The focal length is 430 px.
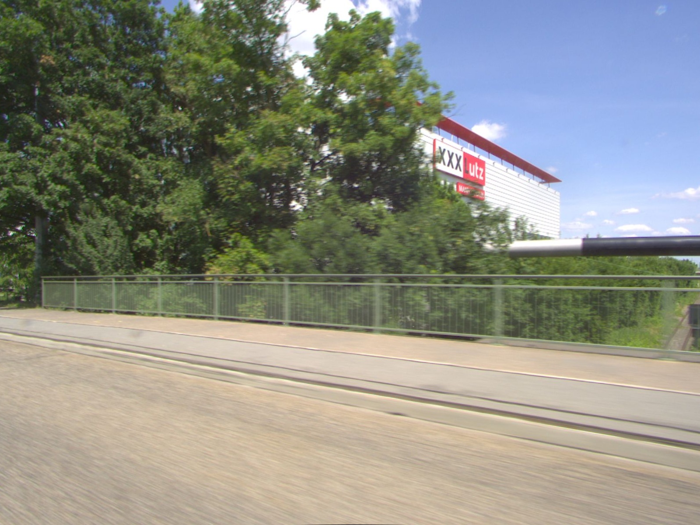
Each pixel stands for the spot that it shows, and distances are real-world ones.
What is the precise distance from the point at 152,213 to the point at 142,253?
1.88m

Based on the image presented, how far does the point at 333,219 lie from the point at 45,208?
45.5 feet

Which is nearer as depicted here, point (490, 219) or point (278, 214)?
point (490, 219)

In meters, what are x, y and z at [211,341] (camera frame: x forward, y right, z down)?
(7.79, -2.52, 1.38)

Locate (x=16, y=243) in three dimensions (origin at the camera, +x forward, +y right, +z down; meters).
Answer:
(19.87, -15.34, -0.83)

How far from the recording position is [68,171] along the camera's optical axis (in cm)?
1538

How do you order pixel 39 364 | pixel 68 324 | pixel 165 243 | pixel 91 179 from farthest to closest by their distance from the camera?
1. pixel 91 179
2. pixel 165 243
3. pixel 68 324
4. pixel 39 364

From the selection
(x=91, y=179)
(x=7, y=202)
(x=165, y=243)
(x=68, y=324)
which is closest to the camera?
(x=68, y=324)

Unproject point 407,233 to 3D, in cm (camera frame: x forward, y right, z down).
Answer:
(1305, 175, -85)

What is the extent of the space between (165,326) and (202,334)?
1.86 metres

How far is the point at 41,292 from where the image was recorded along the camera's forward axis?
17.5 metres

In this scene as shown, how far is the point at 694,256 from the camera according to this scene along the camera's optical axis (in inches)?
787

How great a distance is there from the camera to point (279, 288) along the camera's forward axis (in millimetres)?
11456

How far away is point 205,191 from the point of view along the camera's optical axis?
1633cm

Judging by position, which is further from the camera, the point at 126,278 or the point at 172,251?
the point at 172,251

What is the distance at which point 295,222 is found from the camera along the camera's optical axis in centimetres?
1566

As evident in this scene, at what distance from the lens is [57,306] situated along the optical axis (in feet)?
52.6

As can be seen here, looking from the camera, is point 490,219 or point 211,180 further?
point 211,180

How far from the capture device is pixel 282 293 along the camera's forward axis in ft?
33.4

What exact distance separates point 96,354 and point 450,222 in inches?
411

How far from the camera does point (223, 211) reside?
16.5m

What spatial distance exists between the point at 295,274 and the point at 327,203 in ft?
16.0

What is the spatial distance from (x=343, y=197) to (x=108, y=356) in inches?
375
